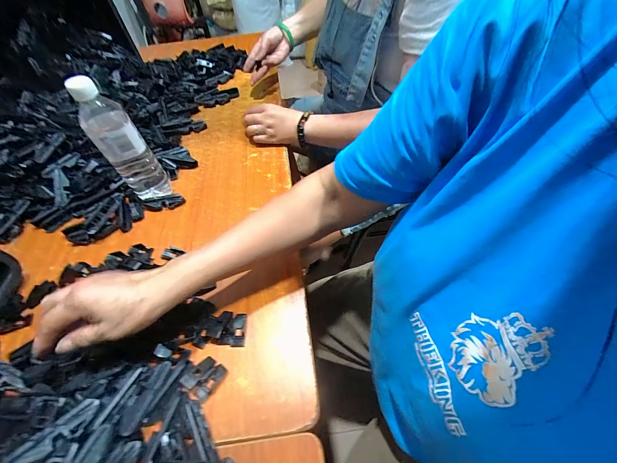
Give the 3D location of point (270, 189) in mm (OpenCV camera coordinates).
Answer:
(-73, -81, 516)

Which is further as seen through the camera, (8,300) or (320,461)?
(8,300)

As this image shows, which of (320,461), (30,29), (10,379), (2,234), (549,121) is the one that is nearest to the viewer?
(549,121)

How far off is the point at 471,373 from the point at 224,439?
0.265m

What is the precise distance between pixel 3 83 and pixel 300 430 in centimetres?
109.4

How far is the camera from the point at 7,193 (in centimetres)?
49.8

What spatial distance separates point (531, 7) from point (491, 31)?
0.72 inches

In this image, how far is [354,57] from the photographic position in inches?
19.65

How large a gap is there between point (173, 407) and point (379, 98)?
0.595m

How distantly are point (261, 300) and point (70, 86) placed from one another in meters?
0.394

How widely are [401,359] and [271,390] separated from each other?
0.158 m

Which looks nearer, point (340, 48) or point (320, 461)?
point (320, 461)

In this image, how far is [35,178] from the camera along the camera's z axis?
50.7cm

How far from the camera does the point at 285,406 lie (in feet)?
1.002

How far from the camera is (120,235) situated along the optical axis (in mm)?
474

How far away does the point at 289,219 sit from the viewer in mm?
326

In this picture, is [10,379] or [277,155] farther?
[277,155]

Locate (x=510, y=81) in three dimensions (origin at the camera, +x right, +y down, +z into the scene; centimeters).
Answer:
(12.0, -8.8, 15.6)

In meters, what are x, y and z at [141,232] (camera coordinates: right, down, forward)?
(-0.298, 0.002, 0.472)

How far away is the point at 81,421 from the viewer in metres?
0.261

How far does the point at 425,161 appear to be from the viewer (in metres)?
0.219

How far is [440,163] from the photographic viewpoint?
0.213 meters

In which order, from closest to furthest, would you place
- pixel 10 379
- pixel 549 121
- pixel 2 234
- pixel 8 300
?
pixel 549 121, pixel 10 379, pixel 8 300, pixel 2 234
